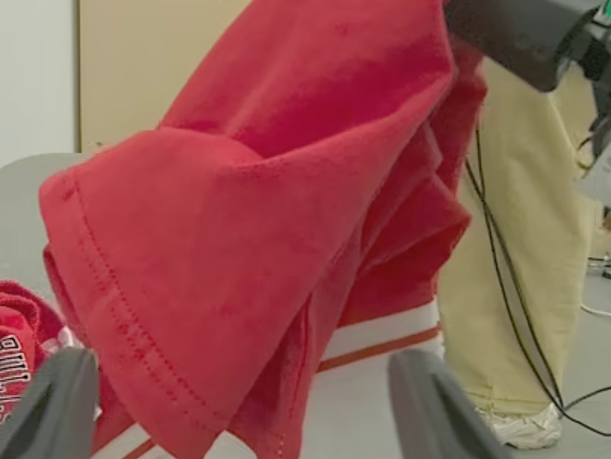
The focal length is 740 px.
Question: What is the Euclidean distance between point x=115, y=52 and point x=322, y=28, in inches? A rough figure will do.
Answer: 73

Question: What's the distance from my viewpoint to point x=487, y=217, in inches? A rough figure will do.
Answer: 43

Question: In this picture, how far from the camera is point x=359, y=64, in inches? A rough figure will do.
Answer: 8

